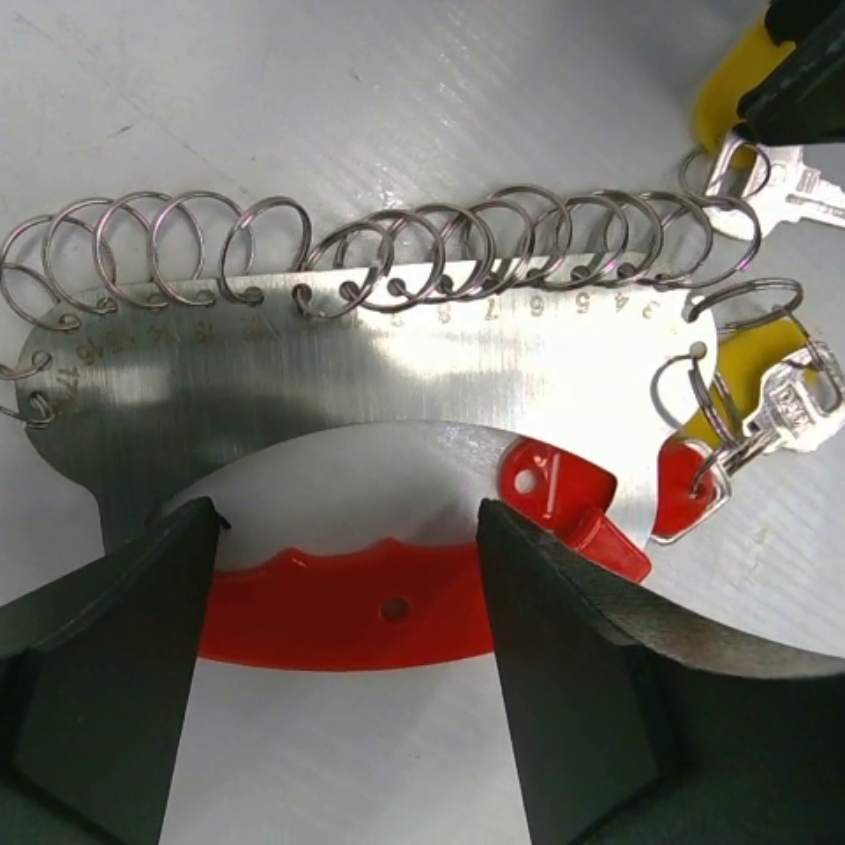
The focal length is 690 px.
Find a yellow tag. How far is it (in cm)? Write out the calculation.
Pixel: (756, 57)
Edges: (697, 135), (770, 38)
Size in pixels = sqrt((770 - 697)^2 + (135 - 38)^2) = 121 px
Real size: about 2.5 cm
Distance = focal length * real size / size in pixels = 690 * 2.5 / 121 = 14.3 cm
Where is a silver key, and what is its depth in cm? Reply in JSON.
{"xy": [787, 192], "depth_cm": 15.1}
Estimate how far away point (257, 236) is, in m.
0.14
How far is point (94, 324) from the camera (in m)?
0.14
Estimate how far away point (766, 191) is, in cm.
15.0
